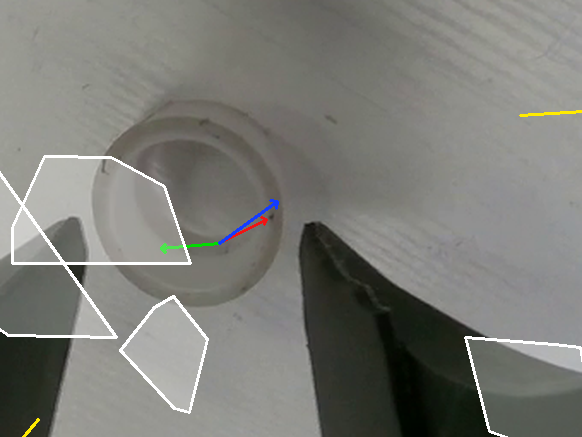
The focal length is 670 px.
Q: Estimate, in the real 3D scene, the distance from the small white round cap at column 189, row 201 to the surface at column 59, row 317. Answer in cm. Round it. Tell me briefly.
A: The distance is about 6 centimeters.
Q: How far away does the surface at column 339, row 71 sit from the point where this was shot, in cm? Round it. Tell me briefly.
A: Estimated at 17 centimeters.
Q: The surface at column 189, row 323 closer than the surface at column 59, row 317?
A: No.
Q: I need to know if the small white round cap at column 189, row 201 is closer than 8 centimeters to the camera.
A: No.
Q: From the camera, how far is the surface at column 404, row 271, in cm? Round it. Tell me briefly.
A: Its depth is about 19 centimeters.
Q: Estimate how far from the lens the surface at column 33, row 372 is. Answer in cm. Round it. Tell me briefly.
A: Somewhere near 11 centimeters.
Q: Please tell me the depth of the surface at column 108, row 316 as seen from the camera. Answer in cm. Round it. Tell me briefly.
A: Depth: 20 centimeters.
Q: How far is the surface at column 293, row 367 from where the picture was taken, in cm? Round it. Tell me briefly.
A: Roughly 20 centimeters from the viewpoint.
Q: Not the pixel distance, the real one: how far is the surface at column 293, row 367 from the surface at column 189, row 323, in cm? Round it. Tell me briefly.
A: roughly 3 centimeters
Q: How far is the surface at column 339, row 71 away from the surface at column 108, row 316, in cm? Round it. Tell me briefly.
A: It comes to 10 centimeters.
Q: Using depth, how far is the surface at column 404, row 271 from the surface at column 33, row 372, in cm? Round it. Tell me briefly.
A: Looks like 11 centimeters.
